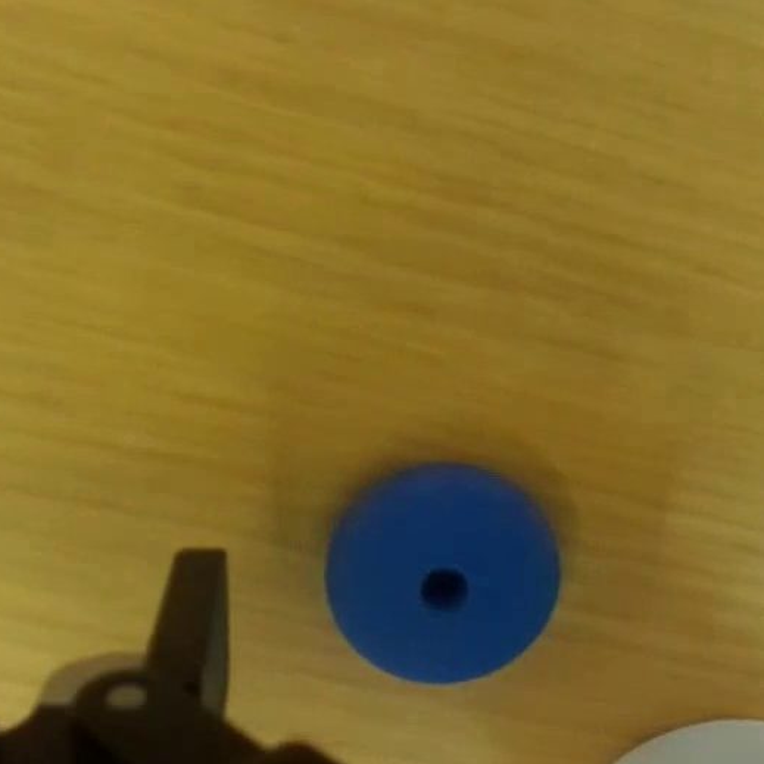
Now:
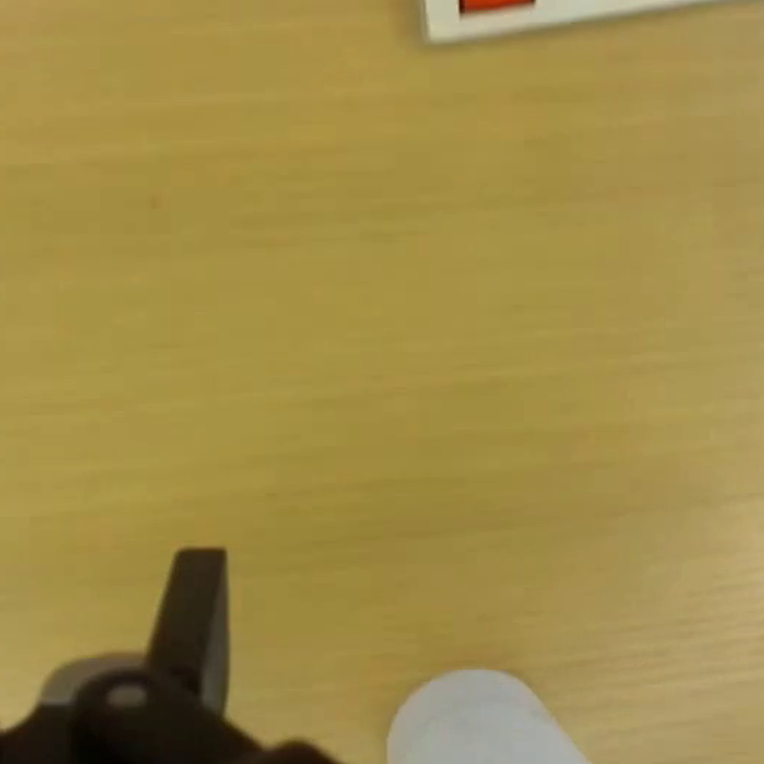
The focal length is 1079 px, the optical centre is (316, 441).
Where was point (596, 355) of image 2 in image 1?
out of view
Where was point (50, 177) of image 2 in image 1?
out of view
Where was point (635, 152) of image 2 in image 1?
out of view
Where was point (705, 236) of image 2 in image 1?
out of view
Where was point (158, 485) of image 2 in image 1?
[180, 9]
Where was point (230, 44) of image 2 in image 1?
out of view
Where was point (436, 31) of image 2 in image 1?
out of view
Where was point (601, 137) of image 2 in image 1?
out of view
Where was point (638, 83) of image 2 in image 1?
out of view
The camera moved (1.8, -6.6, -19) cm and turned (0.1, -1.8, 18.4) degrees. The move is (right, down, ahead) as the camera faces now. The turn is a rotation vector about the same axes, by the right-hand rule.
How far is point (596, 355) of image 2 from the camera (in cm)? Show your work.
Same point in image 1: out of view, so can't triangulate
Depth by eye: about 34.6 cm
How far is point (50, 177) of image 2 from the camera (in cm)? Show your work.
Same point in image 1: out of view, so can't triangulate
Depth by eye: about 30.9 cm
